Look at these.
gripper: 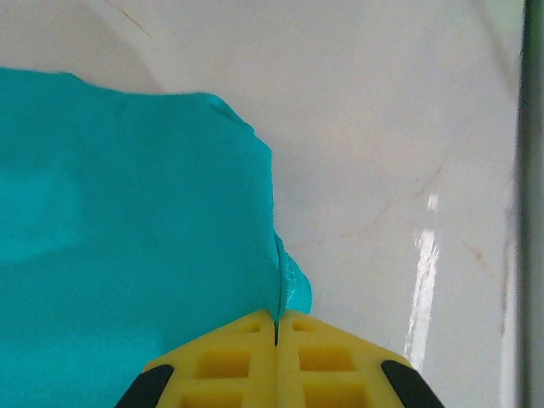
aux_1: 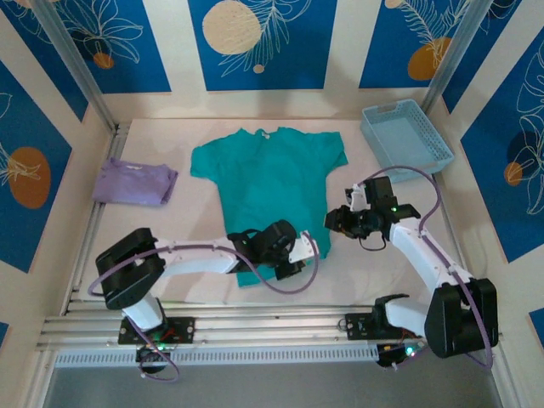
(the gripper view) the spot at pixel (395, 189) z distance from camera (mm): 168
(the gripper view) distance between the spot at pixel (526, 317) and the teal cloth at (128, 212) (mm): 190
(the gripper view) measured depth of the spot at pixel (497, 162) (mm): 171
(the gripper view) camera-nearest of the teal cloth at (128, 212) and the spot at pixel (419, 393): spot at pixel (419, 393)
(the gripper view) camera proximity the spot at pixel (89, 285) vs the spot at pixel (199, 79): spot at pixel (89, 285)
